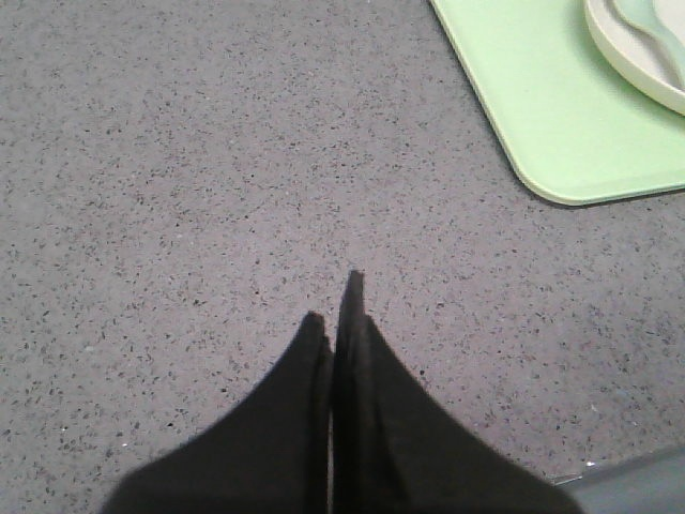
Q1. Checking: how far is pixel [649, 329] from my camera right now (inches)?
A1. Its depth is about 11.8 in.

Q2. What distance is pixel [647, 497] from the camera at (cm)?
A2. About 24.9 cm from the camera.

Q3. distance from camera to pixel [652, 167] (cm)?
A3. 36.5 cm.

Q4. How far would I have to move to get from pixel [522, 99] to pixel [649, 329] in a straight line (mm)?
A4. It's about 186 mm.

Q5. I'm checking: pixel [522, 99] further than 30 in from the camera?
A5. Nope

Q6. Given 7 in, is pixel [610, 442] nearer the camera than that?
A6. Nope

